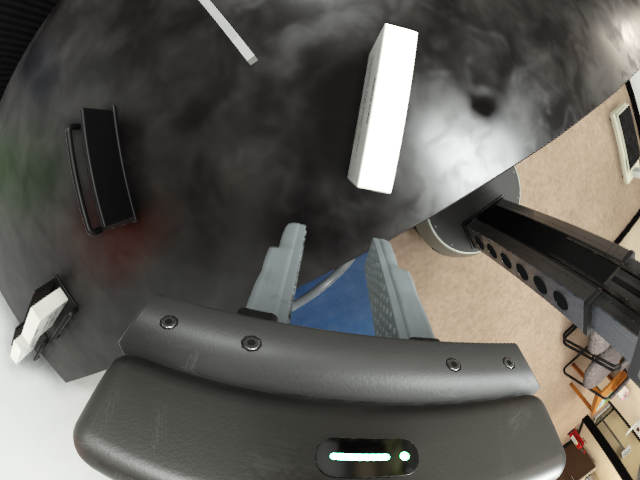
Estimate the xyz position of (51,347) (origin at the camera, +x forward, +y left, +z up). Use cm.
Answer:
(25.0, 41.2, -16.5)

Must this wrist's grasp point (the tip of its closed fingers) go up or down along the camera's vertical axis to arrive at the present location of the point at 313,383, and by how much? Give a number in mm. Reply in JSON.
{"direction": "down", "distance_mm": 26}

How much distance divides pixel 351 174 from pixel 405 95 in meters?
0.058

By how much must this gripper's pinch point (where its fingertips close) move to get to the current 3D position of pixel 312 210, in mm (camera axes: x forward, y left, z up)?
(34, 14, 24)

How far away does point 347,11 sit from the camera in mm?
142

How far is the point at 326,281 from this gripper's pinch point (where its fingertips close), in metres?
0.501

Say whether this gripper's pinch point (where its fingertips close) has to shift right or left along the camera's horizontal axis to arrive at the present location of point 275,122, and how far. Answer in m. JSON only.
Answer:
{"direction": "left", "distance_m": 0.039}

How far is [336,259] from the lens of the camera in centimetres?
19.8

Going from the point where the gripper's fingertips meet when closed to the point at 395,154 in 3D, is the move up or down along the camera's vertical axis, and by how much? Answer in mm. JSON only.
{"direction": "up", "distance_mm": 45}

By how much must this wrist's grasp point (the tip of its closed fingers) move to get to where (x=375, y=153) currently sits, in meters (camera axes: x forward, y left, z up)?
(-0.027, -0.018, 0.045)

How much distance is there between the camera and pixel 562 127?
159 millimetres

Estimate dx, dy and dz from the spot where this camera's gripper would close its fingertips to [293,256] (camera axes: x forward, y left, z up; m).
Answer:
(-0.036, 0.020, -0.003)

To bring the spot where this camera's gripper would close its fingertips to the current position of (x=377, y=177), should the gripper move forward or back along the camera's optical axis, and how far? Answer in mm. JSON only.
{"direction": "back", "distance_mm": 23}

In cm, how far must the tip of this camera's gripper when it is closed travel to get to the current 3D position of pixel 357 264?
67.4

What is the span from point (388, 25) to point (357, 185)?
0.283 feet

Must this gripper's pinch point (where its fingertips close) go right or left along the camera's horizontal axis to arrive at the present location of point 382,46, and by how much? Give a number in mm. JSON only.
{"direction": "right", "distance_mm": 22}

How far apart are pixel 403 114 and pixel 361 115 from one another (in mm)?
38

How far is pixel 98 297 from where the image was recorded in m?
0.214

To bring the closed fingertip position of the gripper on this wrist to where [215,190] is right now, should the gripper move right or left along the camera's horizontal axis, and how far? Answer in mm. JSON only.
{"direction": "left", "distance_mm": 83}

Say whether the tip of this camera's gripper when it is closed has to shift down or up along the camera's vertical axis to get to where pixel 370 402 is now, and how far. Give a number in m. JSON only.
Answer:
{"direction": "down", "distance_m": 0.030}
